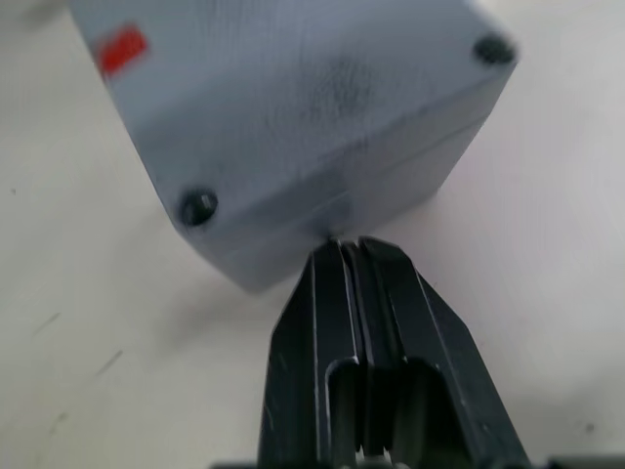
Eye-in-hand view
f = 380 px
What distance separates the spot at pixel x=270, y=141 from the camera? That's 68 mm.
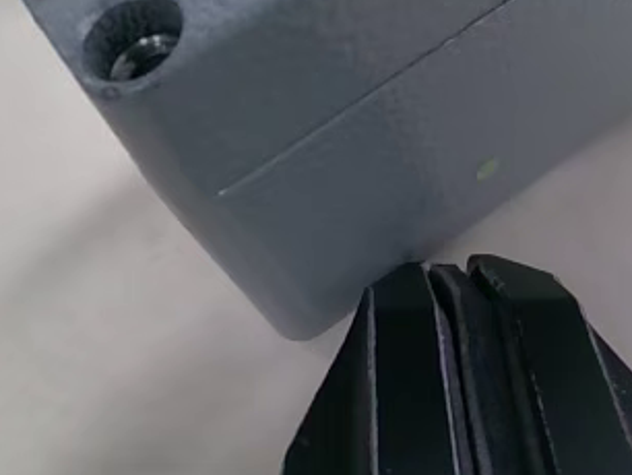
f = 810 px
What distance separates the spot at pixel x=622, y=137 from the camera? That's 106 mm.
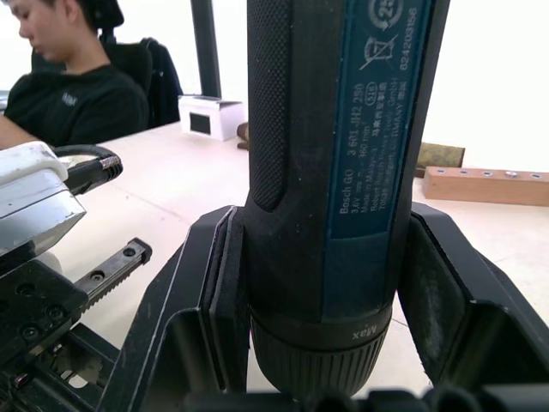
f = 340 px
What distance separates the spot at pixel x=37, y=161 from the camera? That's 88 mm.
